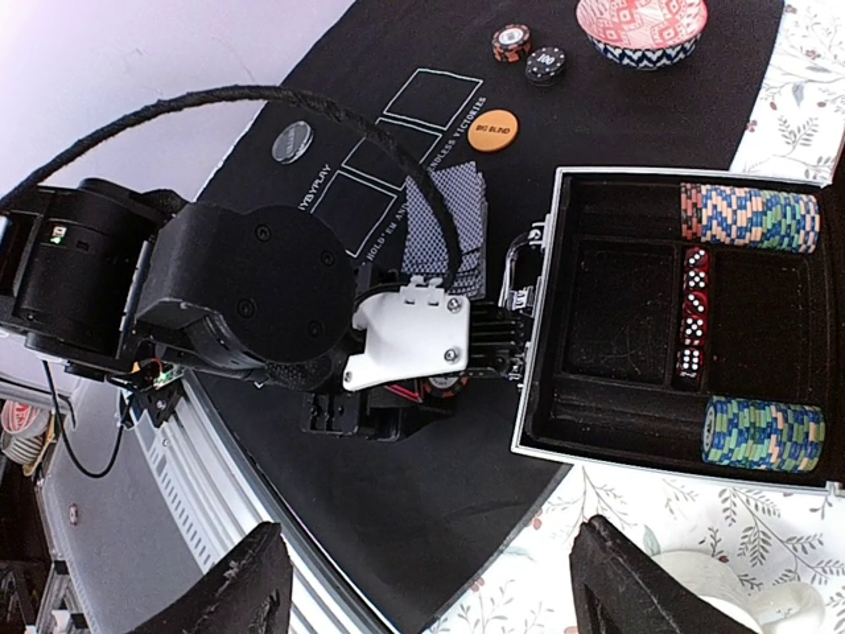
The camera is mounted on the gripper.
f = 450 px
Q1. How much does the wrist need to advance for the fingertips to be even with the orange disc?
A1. Depth-wise, along the approach, the orange disc lies in front of the fingers by 36 cm.

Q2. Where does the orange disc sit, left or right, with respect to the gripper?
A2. Measured against the claw, the orange disc lies right.

